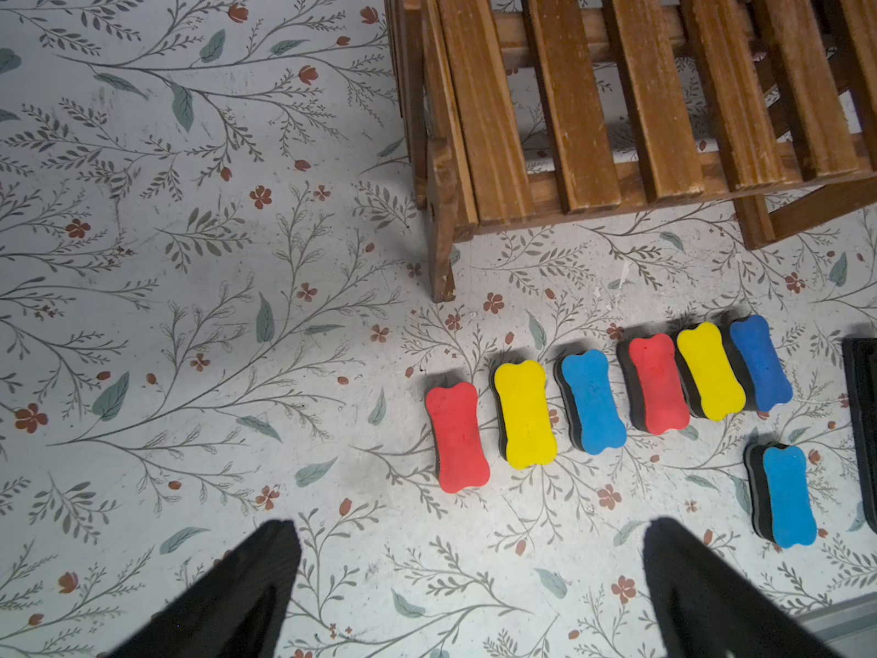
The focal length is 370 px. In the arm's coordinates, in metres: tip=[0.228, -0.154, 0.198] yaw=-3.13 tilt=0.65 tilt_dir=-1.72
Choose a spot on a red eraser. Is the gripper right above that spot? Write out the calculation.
Red eraser: pixel (449, 403)
Where the gripper would land: (436, 448)
Offset right in the picture ≈ 0.009 m
Offset up in the picture ≈ 0.028 m
Picture right, in the arm's axes = (cos(yaw), sin(yaw)) = (cos(-3.13), sin(-3.13)) = (-1.000, -0.012)
Picture up, in the arm's axes = (-sin(yaw), cos(yaw)) = (0.012, -1.000)
Move = offset right × picture right + offset up × picture up = 0.009 × (-1.000, -0.012) + 0.028 × (0.012, -1.000) = (-0.009, -0.028) m
Target = tip + move = (0.228, -0.154) + (-0.009, -0.028) = (0.219, -0.182) m
Length of the move = √((-0.009)² + (-0.028)²) = 0.029 m
Lined up (within 0.02 m)? 0.029 ≥ 0.02, so no
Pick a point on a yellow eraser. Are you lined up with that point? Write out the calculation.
Yellow eraser: pixel (518, 380)
Where the gripper would land: (436, 448)
Offset right in the picture ≈ 0.060 m
Offset up in the picture ≈ 0.043 m
Picture right, in the arm's axes = (cos(yaw), sin(yaw)) = (cos(-3.13), sin(-3.13)) = (-1.000, -0.012)
Picture up, in the arm's axes = (-sin(yaw), cos(yaw)) = (0.012, -1.000)
Move = offset right × picture right + offset up × picture up = 0.060 × (-1.000, -0.012) + 0.043 × (0.012, -1.000) = (-0.059, -0.044) m
Target = tip + move = (0.228, -0.154) + (-0.059, -0.044) = (0.169, -0.198) m
Length of the move = √((-0.059)² + (-0.044)²) = 0.074 m
Lined up (within 0.02 m)? 0.074 ≥ 0.02, so no
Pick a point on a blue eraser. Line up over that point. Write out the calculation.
Blue eraser: pixel (752, 339)
Where the gripper would land: (436, 448)
Offset right in the picture ≈ 0.251 m
Offset up in the picture ≈ 0.074 m
Picture right, in the arm's axes = (cos(yaw), sin(yaw)) = (cos(-3.13), sin(-3.13)) = (-1.000, -0.012)
Picture up, in the arm's axes = (-sin(yaw), cos(yaw)) = (0.012, -1.000)
Move = offset right × picture right + offset up × picture up = 0.251 × (-1.000, -0.012) + 0.074 × (0.012, -1.000) = (-0.250, -0.077) m
Target = tip + move = (0.228, -0.154) + (-0.250, -0.077) = (-0.022, -0.231) m
Length of the move = √((-0.250)² + (-0.077)²) = 0.262 m
Already lined up (within 0.02 m)? 0.262 ≥ 0.02, so no
